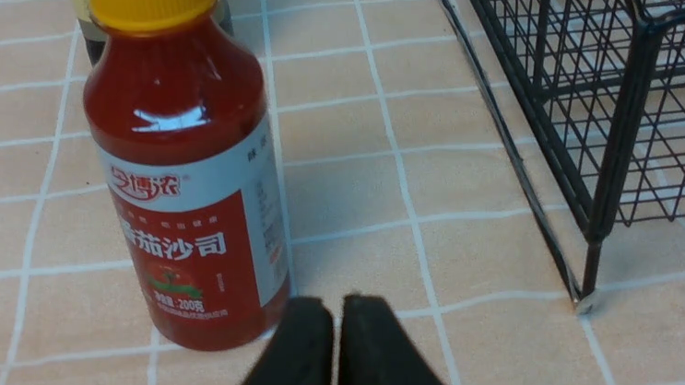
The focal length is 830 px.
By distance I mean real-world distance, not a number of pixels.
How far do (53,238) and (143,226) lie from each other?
0.10 m

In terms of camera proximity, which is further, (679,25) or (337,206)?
(337,206)

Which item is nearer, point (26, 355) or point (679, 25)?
point (679, 25)

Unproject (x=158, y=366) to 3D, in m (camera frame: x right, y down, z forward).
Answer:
(-0.060, 0.057, 0.275)

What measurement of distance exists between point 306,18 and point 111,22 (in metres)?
0.23

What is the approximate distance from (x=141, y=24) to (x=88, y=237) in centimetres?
14.6

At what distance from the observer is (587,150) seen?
321 millimetres

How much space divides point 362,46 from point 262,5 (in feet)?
0.21

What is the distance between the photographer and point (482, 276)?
29.7 centimetres

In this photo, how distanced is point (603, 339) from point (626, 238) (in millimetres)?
47

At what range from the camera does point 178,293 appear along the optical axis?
252 mm

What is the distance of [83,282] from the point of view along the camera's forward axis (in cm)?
30.0

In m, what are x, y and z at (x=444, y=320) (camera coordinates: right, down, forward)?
(0.034, 0.043, 0.285)

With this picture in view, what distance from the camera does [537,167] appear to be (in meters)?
0.33

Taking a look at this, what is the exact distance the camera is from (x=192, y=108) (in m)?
0.20

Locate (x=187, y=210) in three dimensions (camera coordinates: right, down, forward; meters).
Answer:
(-0.041, 0.005, 0.222)

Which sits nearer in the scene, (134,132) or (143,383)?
(134,132)

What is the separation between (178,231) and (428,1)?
0.24 metres

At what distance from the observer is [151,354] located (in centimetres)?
27.8

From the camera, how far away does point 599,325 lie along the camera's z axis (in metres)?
0.28

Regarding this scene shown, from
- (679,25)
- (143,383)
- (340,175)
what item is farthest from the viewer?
(340,175)

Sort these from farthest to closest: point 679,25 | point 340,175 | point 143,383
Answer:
point 340,175 > point 143,383 > point 679,25

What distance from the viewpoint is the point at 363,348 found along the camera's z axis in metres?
0.10
